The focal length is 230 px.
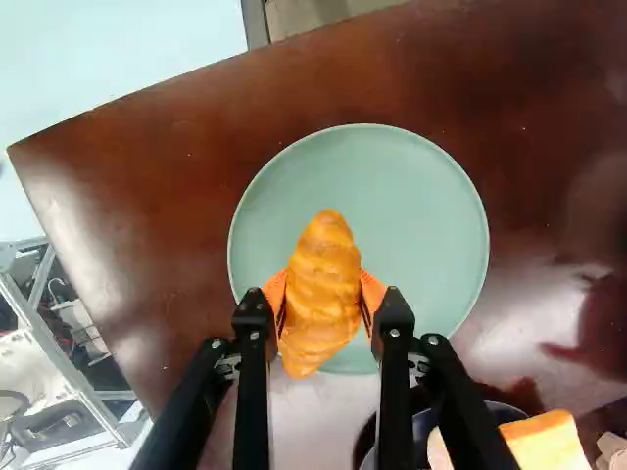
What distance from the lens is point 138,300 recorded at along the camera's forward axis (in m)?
0.249

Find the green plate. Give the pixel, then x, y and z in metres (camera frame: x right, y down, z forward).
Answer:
[422,196], at (0.096, -0.046, 0.225)

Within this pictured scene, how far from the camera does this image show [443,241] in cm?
23.5

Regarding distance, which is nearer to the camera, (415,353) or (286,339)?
(415,353)

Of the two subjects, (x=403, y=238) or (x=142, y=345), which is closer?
(x=403, y=238)

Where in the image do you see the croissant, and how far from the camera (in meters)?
(321, 285), 0.157 meters

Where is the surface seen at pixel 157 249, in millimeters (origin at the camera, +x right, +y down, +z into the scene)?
(-170, 6, 238)

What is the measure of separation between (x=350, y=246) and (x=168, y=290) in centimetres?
21.0

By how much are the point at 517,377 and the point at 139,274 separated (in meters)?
0.461

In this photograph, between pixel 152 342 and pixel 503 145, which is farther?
pixel 152 342

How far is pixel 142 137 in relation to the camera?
0.216m

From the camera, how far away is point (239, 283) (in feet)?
0.771

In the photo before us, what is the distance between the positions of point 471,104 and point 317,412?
0.380m

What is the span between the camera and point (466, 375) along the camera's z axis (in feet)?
0.343

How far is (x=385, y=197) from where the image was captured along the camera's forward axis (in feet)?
0.743

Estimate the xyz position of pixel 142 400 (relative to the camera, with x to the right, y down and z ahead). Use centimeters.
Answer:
(-21.8, 19.1, 27.6)

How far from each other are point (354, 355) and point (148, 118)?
31.3cm

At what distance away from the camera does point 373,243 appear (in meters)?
0.237

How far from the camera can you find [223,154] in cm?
22.2
